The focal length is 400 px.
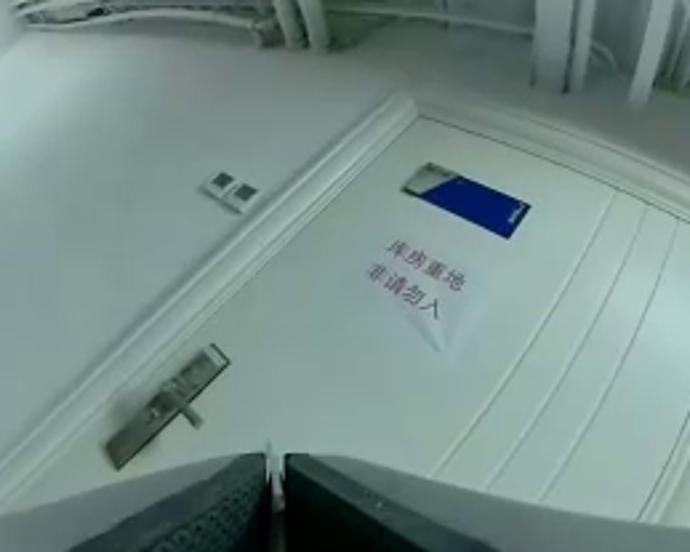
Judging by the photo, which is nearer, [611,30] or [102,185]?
[611,30]

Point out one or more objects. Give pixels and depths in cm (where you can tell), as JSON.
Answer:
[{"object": "lock", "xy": [166, 409], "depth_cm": 77.7}, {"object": "key", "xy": [273, 484]}]

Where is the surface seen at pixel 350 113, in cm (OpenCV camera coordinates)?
(2.7, -51.7, 123.3)

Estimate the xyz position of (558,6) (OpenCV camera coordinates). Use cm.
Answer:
(60.3, -71.2, 93.3)

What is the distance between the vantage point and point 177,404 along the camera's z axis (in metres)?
0.780

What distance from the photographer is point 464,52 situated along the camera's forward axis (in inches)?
52.62

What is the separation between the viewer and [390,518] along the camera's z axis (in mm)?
70

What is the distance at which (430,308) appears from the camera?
82.3cm

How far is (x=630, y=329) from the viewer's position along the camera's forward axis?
72.8 centimetres

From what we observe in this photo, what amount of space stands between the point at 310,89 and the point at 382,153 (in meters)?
0.470

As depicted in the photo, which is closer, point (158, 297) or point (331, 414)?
point (331, 414)

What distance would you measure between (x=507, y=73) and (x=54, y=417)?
5.395 ft

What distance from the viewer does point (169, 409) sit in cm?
77.5

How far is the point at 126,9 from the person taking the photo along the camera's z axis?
2.265 metres

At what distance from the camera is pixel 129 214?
1.164 metres

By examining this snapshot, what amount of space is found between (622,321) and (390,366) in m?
0.467

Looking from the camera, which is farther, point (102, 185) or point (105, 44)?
point (105, 44)

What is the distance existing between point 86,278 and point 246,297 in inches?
21.69
